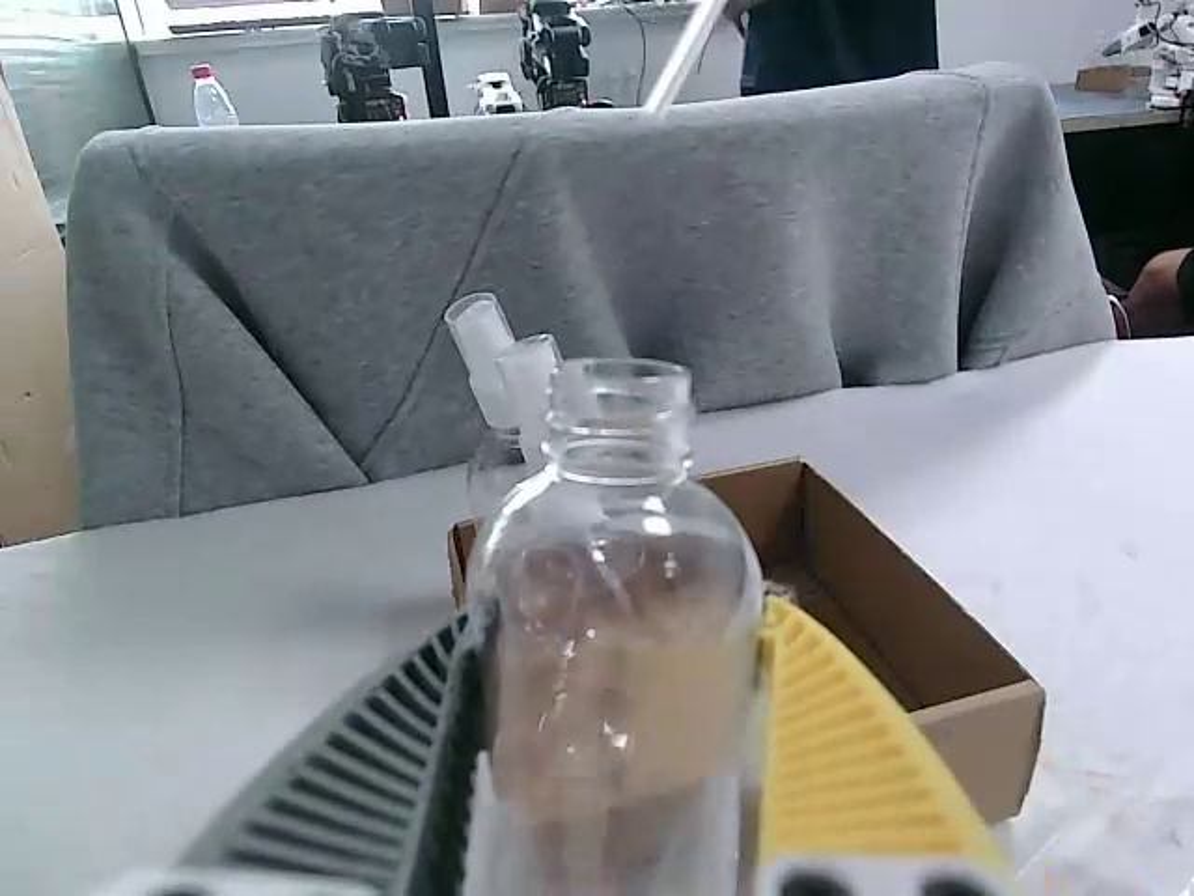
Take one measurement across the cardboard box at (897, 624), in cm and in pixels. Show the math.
True size ≈ 14.3 cm
Opposite edges: (755, 466), (1031, 773)
Size in the image = √((1031 − 755)² + (773 − 466)²) = 413 px
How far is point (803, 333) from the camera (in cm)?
46.2
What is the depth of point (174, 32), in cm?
171.6
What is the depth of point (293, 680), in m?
0.344
